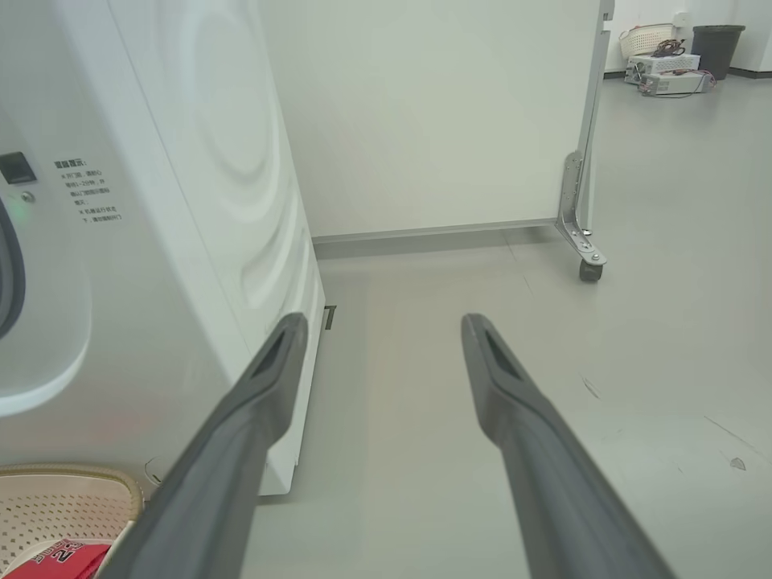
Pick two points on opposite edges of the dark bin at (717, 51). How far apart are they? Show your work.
Real span ≈ 29.6 cm
Endpoints: (691, 49), (734, 53)
Span in pixels = √((734 − 691)² + (53 − 49)²) = 43 px
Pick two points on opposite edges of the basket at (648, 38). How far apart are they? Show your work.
Real span ≈ 36.4 cm
Endpoints: (620, 45), (672, 33)
Span in pixels = √((672 − 620)² + (45 − 33)²) = 53 px
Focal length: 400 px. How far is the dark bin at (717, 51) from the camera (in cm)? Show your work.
Distance = focal length × real span ÷ span in pixels = 400 × 29.6 ÷ 43 = 275.3 cm
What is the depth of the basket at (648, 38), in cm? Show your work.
Distance = focal length × real span ÷ span in pixels = 400 × 36.4 ÷ 53 = 274.7 cm
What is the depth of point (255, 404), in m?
0.080
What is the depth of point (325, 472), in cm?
57.8
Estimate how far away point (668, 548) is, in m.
0.431
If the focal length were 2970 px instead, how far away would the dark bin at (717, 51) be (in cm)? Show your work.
Distance = focal length × real span ÷ span in pixels = 2970 × 29.6 ÷ 43 = 2044.5 cm
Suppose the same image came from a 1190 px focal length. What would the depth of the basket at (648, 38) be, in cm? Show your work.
Distance = focal length × real span ÷ span in pixels = 1190 × 36.4 ÷ 53 = 817.3 cm
